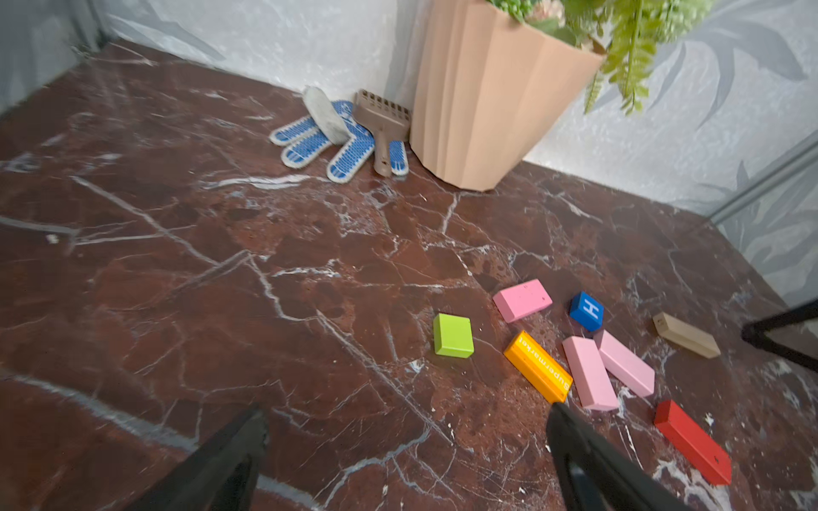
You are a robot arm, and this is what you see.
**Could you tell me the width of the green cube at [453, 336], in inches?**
1.4in

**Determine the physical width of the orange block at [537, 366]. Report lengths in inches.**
1.2in

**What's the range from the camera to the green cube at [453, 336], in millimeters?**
247mm

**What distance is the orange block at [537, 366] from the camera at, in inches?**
10.1in

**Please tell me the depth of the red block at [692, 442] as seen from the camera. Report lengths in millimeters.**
264mm

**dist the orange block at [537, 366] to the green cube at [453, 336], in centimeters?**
8.2cm

